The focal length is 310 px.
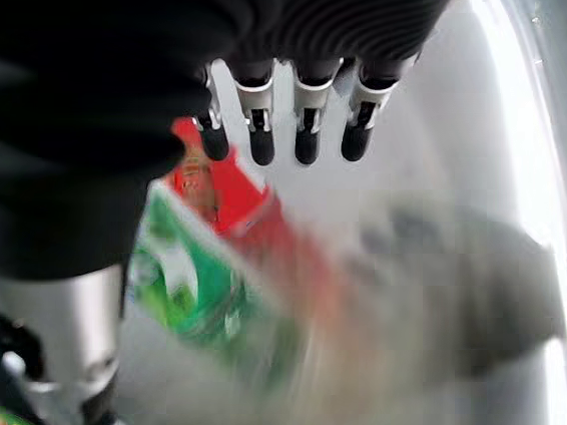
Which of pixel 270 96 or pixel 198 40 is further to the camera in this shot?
pixel 270 96

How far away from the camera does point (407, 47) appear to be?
0.277ft

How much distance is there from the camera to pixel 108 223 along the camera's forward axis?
56 mm

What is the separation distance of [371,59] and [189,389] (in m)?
0.260

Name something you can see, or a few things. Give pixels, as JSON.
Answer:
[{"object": "green can", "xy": [189, 286]}, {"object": "red tube", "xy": [229, 190]}]

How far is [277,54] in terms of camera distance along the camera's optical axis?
8.1cm

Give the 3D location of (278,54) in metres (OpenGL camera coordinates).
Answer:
(-0.001, 0.040, -0.081)

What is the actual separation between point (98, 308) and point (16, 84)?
41 mm

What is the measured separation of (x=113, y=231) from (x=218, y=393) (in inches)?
9.60

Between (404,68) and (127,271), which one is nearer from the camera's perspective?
(127,271)

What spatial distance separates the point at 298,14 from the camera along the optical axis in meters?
0.067

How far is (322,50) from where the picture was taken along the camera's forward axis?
0.081 metres

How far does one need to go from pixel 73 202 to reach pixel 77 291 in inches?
0.73

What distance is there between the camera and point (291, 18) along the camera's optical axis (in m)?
0.067

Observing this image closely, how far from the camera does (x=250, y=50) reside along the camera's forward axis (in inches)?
3.08

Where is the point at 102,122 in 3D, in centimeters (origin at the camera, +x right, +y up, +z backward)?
(-2.7, 1.3, -4.8)

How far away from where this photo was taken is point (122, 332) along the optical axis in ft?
0.774

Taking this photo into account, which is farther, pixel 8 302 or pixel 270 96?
pixel 270 96
